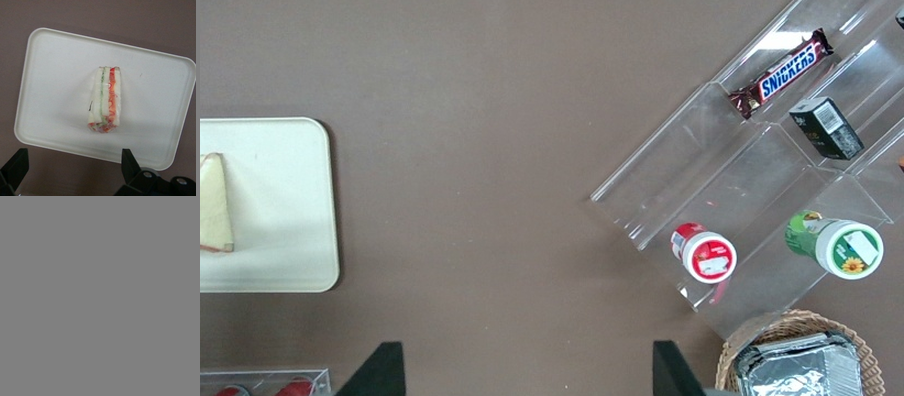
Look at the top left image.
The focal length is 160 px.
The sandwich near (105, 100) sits three hundred eight millimetres from the camera.
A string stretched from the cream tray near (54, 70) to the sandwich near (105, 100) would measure one hundred thirty-six millimetres.
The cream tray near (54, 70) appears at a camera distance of three hundred fifty-one millimetres.
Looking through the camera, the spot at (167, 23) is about three hundred fifty-three millimetres away.
